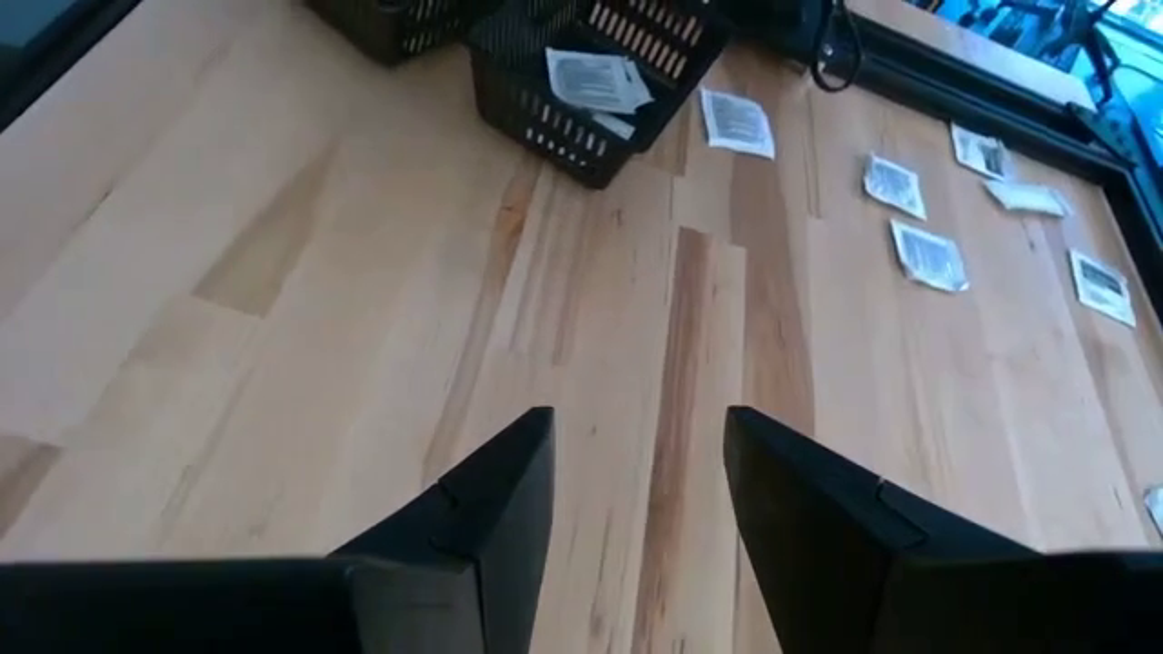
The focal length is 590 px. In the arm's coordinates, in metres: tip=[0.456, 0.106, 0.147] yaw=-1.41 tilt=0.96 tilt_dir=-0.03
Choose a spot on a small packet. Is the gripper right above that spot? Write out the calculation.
Small packet: pixel (733, 115)
Spot straight below the gripper: (518, 576)
Offset right in the image ~ 0.129 m
Offset up in the image ~ 0.310 m
Image right, in the arm's axes = (cos(yaw), sin(yaw)) = (cos(-1.41), sin(-1.41)) = (0.160, -0.987)
Image up, in the arm's axes = (-sin(yaw), cos(yaw)) = (0.987, 0.160)
Move = offset right * image right + offset up * image up = 0.129 * (0.160, -0.987) + 0.310 * (0.987, 0.160) = (0.327, -0.078) m
New position = tip + move = (0.456, 0.106) + (0.327, -0.078) = (0.783, 0.028) m
Distance to move = sqrt(0.327**2 + (-0.078)**2) = 0.336 m
Lined up (within 0.02 m)? 0.336 >= 0.02, so no
